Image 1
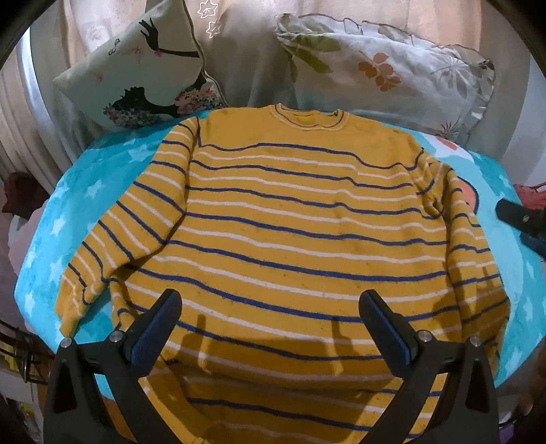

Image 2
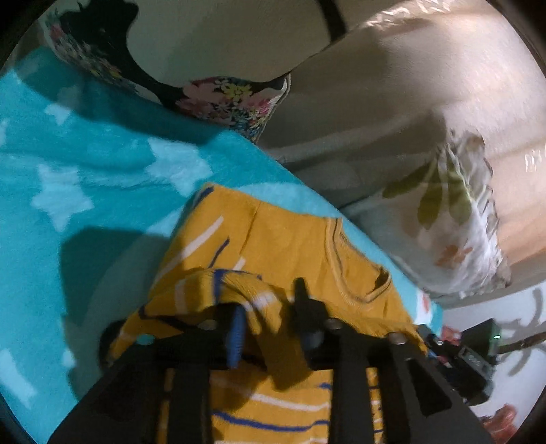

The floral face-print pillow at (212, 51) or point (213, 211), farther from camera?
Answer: Point (213, 211).
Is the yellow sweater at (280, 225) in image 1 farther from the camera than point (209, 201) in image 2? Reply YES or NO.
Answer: YES.
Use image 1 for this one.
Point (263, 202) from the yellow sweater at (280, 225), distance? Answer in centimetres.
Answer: ~3.5 centimetres.
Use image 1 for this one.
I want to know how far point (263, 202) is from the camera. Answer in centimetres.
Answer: ~23.0 centimetres.
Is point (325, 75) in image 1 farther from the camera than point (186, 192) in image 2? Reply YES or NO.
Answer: YES.
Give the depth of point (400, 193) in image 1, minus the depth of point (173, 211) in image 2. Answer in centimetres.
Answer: 8.0 centimetres.
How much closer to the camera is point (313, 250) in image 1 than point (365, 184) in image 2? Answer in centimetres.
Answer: 5.0 centimetres.
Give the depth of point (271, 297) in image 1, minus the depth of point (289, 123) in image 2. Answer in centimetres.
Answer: -5.6 centimetres.
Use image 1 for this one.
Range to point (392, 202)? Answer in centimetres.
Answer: ~22.4 centimetres.
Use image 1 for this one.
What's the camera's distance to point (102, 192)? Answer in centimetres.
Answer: ~27.6 centimetres.
